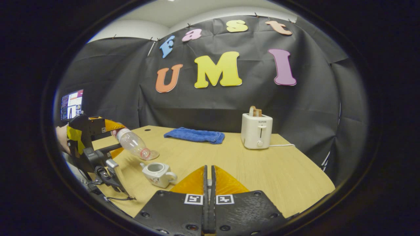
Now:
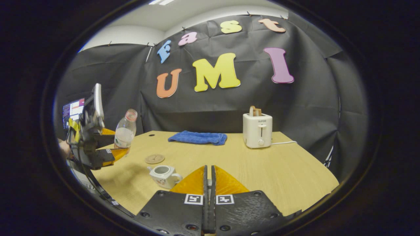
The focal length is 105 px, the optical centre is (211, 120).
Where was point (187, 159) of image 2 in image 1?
[183, 156]
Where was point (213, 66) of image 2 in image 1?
[215, 63]
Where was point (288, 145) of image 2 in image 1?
[286, 148]
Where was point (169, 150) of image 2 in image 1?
[164, 147]
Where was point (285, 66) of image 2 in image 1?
[288, 68]
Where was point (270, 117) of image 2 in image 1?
[270, 118]
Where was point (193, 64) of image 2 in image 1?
[195, 60]
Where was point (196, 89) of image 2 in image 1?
[196, 85]
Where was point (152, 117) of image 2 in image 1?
[149, 111]
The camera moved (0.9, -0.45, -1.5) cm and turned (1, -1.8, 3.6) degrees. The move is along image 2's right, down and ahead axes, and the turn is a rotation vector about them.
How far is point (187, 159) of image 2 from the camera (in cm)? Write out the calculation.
Match in image 1: (183, 156)
Lens distortion: too large to triangulate
Depth: about 40.7 cm
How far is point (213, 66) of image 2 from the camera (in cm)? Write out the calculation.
Match in image 1: (215, 63)
Lens distortion: too large to triangulate
Depth: about 69.3 cm
